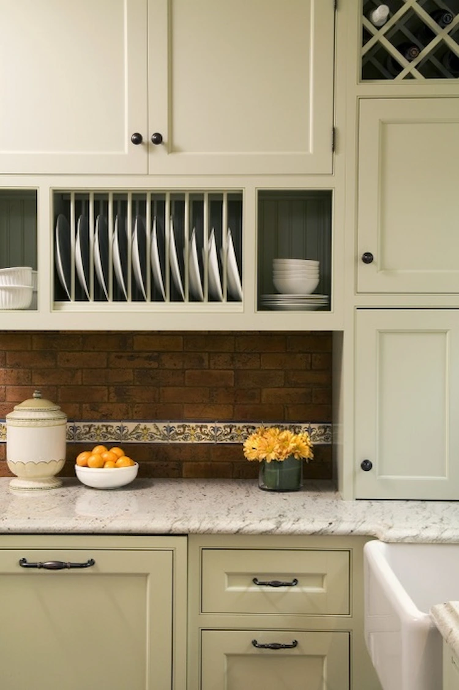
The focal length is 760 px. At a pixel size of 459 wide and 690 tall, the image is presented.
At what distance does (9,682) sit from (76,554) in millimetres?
384

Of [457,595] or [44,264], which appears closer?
[457,595]

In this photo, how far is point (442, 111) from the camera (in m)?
2.17

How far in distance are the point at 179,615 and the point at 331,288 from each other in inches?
39.7

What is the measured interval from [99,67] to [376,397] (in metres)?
1.25

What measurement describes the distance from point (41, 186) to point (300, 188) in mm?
756

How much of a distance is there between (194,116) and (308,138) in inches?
13.2

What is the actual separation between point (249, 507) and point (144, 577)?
13.6 inches

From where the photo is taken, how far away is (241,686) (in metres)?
2.01

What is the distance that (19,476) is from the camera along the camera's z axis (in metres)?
2.38

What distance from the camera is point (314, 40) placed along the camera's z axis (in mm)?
2172

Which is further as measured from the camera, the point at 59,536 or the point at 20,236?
the point at 20,236

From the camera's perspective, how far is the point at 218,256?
7.68 feet

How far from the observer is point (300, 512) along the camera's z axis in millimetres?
2078

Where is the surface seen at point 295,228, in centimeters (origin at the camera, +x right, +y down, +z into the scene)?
(22, -39, 253)

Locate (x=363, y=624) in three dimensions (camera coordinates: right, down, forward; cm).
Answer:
(35, 73, 198)

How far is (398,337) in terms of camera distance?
2195mm

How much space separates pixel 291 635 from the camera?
1983 mm

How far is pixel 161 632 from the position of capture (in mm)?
1980

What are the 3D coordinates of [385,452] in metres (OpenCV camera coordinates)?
(0.45, 0.31, 2.20)
